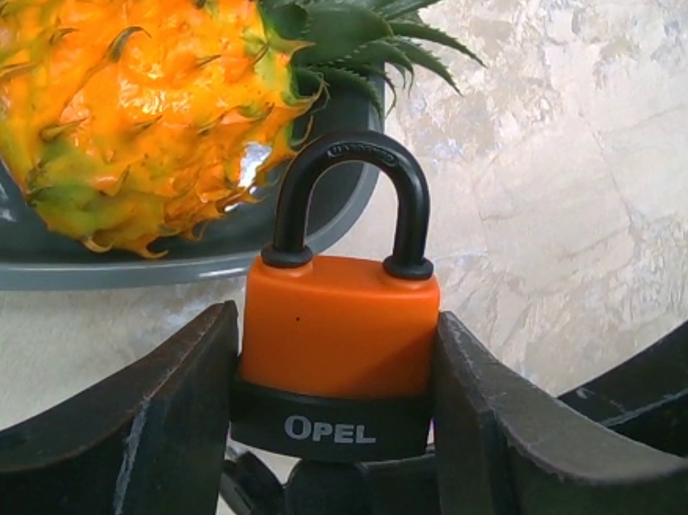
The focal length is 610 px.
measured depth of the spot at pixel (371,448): 13.6 cm
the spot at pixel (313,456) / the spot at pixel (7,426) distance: 16.5 cm
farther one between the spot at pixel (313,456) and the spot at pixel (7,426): The spot at pixel (7,426)
